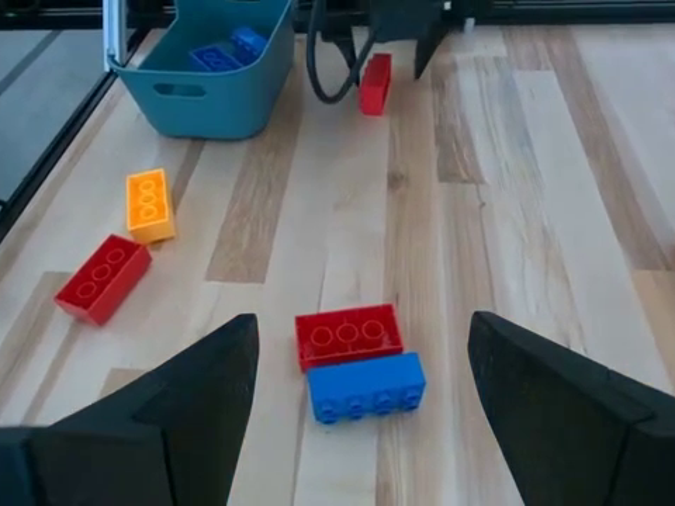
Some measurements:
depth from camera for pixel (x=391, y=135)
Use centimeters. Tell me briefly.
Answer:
43.9 cm, roughly.
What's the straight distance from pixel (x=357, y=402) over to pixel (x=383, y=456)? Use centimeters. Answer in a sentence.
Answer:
It's about 3.6 cm.
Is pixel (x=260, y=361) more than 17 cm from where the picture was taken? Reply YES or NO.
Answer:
YES
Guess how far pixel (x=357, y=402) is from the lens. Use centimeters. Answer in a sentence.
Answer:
That's 25.0 cm.
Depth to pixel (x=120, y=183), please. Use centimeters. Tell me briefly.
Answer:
About 40.8 cm.
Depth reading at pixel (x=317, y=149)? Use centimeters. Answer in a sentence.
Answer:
That's 42.9 cm.
